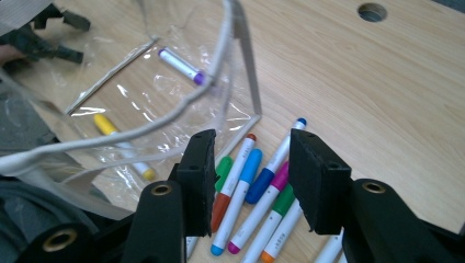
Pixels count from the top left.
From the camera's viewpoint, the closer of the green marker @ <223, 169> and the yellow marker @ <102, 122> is the green marker.
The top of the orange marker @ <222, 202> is 1.5 centimetres above the table.
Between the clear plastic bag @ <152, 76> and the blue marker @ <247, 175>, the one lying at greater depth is the clear plastic bag.
